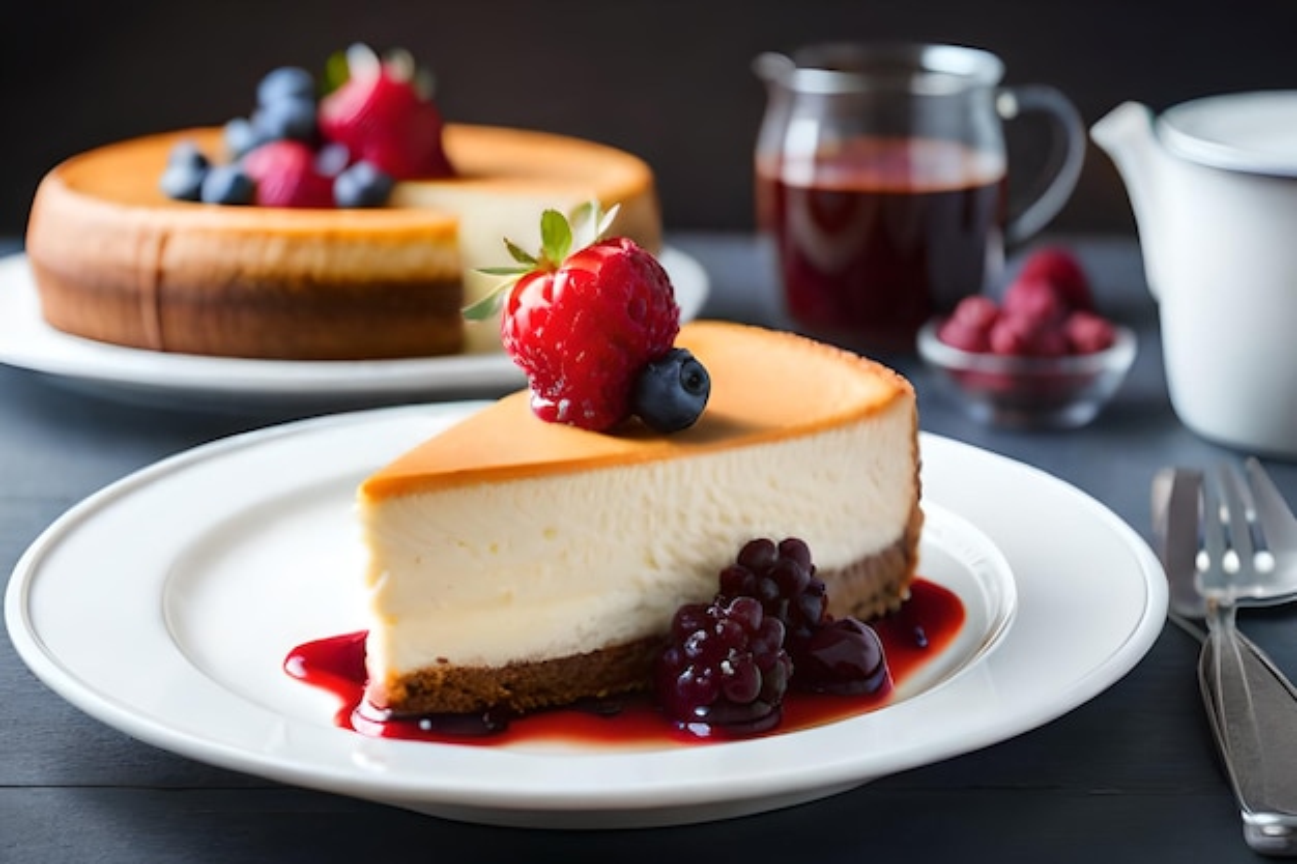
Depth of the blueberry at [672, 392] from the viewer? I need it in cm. 58.6 centimeters
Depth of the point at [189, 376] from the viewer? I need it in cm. 74.8 centimeters
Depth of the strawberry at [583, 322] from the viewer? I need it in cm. 58.5 centimeters
